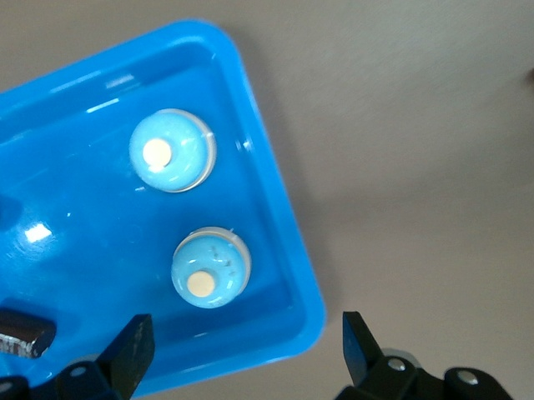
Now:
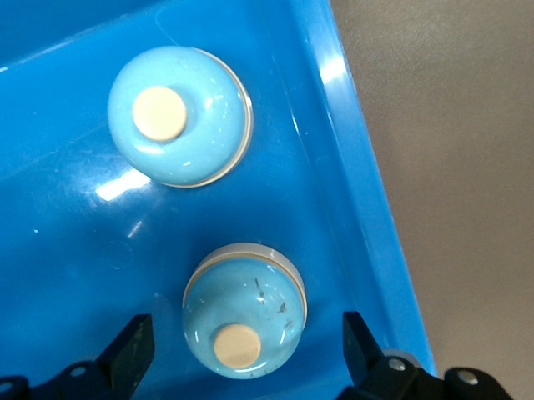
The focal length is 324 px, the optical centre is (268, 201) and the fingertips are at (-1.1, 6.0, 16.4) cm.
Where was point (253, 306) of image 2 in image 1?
[210, 262]
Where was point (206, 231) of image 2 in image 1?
[188, 219]
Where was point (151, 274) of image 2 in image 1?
[154, 246]
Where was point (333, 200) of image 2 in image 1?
[262, 200]
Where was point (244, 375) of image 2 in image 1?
[207, 305]
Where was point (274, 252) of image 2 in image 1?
[228, 232]
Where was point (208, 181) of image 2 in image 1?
[187, 188]
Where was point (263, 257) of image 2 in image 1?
[219, 234]
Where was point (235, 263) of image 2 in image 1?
[202, 238]
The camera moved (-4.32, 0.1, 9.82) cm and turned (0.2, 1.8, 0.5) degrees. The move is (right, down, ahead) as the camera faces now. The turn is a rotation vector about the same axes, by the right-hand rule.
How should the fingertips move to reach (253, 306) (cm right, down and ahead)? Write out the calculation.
In image 1: (210, 262)
Lens distortion: small
Without the rotation = (210, 262) rotated by (-0.2, -1.8, -0.5) degrees = (200, 264)
Parallax in x = 200 - 253 = -53 px
Pixels from centre = 200 - 268 = -68 px
Depth = (focal length * move right - pixels from centre * move ahead) / parallax = (324 * (-4.32) - (-68) * 9.82) / (-53) = (-1399.68 - (-667.76)) / (-53) = -731.92 / (-53) = 13.8 cm
Right of the camera = (x - centre x) * depth / focal length = (253 - 268) * 13.8 / 324 = -0.6 cm
Down from the camera = (y - centre y) * depth / focal length = (306 - 201) * 13.8 / 324 = 4.5 cm
From the fingertips = (right, down, depth) - fingertips = (-0.6, 4.5, 13.8) - (-1.1, 6.0, 16.4) = (0.5, -1.5, -2.6) cm
Between the fingers? maybe
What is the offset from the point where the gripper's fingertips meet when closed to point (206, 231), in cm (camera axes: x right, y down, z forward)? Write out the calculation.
In image 1: (188, 219)
Lens distortion: small
Without the rotation = (188, 219) rotated by (-0.2, -1.8, -0.5) degrees = (177, 221)
Parallax in x = 177 - 206 = -29 px
Pixels from centre = 177 - 268 = -91 px
Depth = (focal length * move right - pixels from centre * move ahead) / parallax = (324 * (-4.32) - (-91) * 9.82) / (-29) = (-1399.68 - (-893.62)) / (-29) = -506.06 / (-29) = 17.5 cm
Right of the camera = (x - centre x) * depth / focal length = (206 - 268) * 17.5 / 324 = -3.3 cm
Down from the camera = (y - centre y) * depth / focal length = (231 - 201) * 17.5 / 324 = 1.6 cm
From the fingertips = (right, down, depth) - fingertips = (-3.3, 1.6, 17.5) - (-1.1, 6.0, 16.4) = (-2.2, -4.4, 1.1) cm
Between the fingers? no
